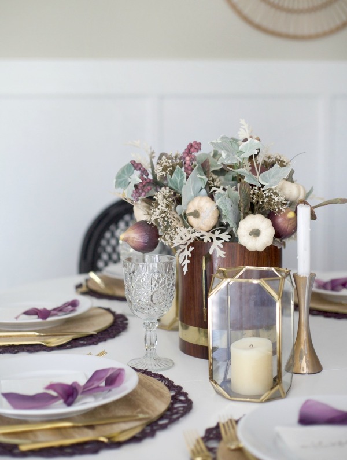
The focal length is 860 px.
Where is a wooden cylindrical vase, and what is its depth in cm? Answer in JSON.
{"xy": [202, 284], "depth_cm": 133.7}
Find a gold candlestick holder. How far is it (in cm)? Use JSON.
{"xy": [304, 333], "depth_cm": 126.3}
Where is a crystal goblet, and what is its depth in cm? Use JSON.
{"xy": [150, 300], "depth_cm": 126.6}
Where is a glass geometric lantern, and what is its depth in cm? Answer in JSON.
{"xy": [251, 333], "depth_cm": 120.0}
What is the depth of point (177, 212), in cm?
134.5
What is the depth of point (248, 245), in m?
1.25
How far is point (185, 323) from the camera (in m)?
1.36
